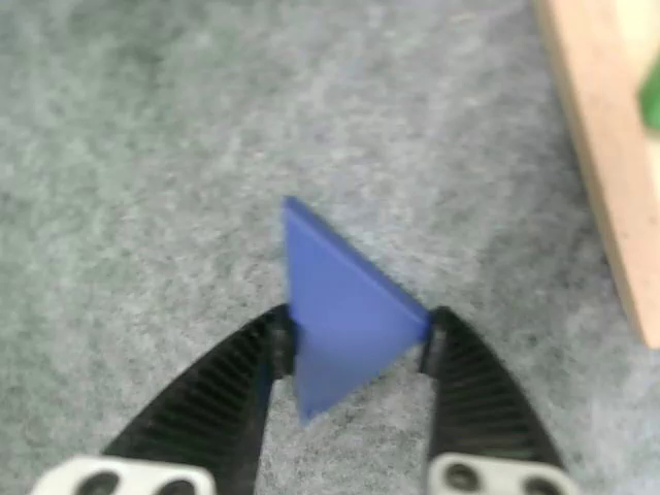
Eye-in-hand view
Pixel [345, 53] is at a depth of 9 centimeters.
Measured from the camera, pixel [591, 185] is 10 centimeters away.
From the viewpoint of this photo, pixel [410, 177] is 11 centimeters away.
